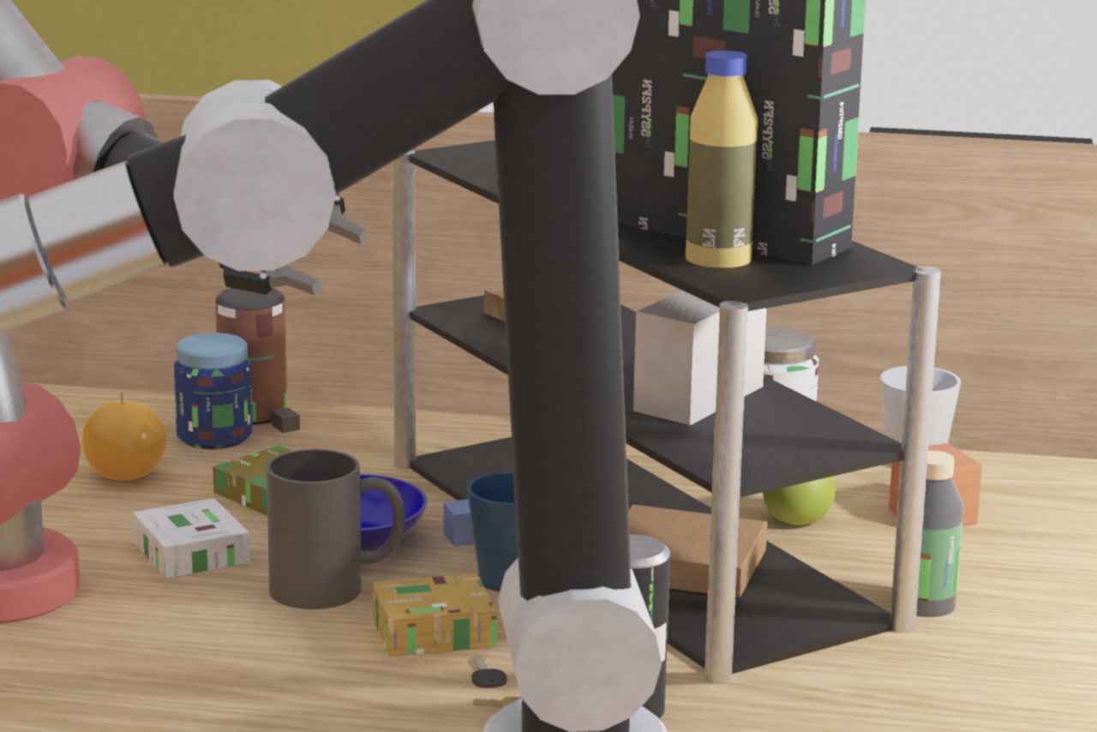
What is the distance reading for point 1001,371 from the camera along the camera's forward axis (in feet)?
8.45

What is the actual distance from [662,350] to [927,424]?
0.21 metres

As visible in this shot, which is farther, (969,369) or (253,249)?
(969,369)

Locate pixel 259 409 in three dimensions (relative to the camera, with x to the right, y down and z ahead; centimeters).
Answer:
(-27.6, 4.1, 234.7)

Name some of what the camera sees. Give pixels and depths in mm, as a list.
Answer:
- cube (458, 523): 2082 mm
- can (261, 342): 2326 mm

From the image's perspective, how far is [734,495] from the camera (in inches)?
70.99

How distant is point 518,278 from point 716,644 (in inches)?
16.05

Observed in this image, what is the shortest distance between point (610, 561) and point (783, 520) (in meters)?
0.53

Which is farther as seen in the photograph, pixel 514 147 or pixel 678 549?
pixel 678 549

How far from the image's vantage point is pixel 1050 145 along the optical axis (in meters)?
2.50

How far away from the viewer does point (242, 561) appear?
2045 mm

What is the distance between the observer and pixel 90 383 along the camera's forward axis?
2.75 meters

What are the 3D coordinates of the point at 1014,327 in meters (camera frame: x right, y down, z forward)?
(0.484, -0.041, 2.556)

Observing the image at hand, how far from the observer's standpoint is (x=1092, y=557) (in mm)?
2087

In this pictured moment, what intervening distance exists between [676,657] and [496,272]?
2.689 ft

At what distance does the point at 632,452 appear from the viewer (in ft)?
7.56

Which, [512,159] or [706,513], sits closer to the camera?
[512,159]

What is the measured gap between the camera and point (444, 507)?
2103mm
